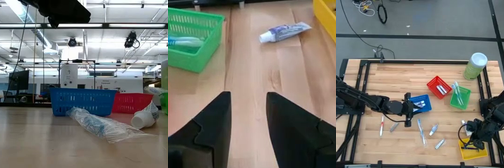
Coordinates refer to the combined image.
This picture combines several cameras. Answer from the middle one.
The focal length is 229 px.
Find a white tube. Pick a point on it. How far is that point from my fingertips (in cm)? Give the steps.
Where the fingertips would meet: pixel (250, 104), depth ≈ 11.0 cm
White tube: pixel (284, 32), depth ≈ 43.1 cm
Forward = object depth − fingertip depth = 43.1 − 11.0 = 32.1 cm
Right of the fingertips ≈ 9.5 cm
Down from the fingertips ≈ -8.0 cm
Total distance = √(forward² + right² + down²) = √(32.1² + 9.5² + (-8.0)²) = 34.4 cm
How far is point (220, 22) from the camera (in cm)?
41.4
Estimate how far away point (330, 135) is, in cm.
6.4
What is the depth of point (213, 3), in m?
0.538
